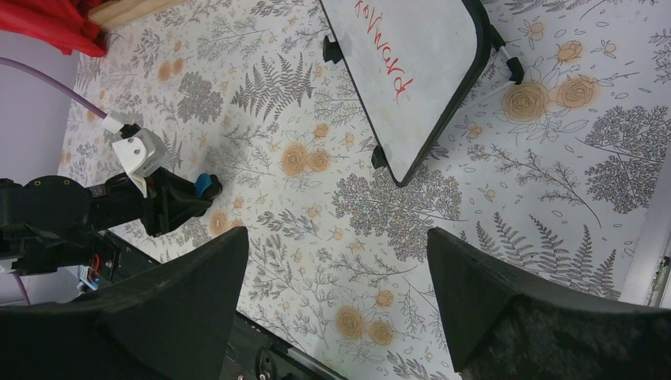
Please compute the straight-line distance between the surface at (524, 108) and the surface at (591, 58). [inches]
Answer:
The surface at (591, 58) lies at a distance from the surface at (524, 108) of about 2.6 inches.
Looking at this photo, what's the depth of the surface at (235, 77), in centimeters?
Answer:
The range from the camera to the surface at (235, 77) is 53.0 centimeters.
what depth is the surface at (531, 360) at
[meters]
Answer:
The distance from the camera to the surface at (531, 360) is 0.069 meters.
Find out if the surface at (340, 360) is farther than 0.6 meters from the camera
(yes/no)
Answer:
No.
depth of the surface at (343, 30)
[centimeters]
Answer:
Along the camera's viewing axis, the surface at (343, 30) is 37.2 centimeters out.
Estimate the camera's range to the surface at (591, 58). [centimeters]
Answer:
From where the picture was taken, the surface at (591, 58) is about 29.9 centimeters away.
